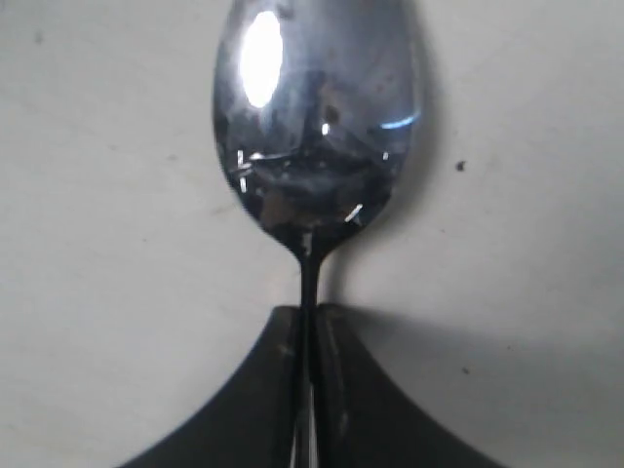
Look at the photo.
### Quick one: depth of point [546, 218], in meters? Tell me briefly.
Close to 0.099 metres.

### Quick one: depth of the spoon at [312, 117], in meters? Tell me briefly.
Close to 0.086 metres.

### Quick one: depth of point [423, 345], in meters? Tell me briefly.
Close to 0.115 metres.

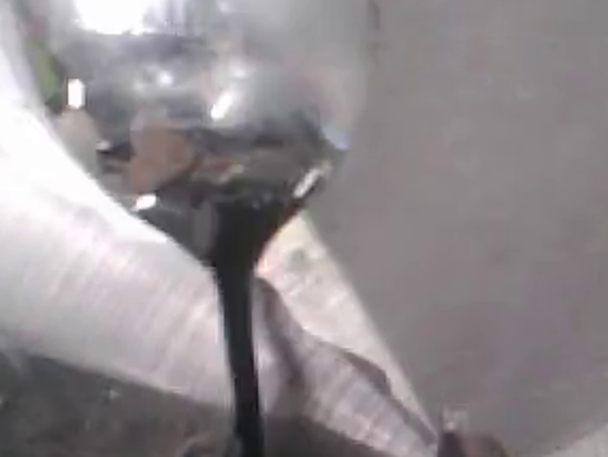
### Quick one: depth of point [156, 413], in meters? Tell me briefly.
Close to 0.123 metres.

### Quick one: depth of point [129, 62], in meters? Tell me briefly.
Close to 0.105 metres.

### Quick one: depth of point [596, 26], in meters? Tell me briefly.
Close to 0.130 metres.

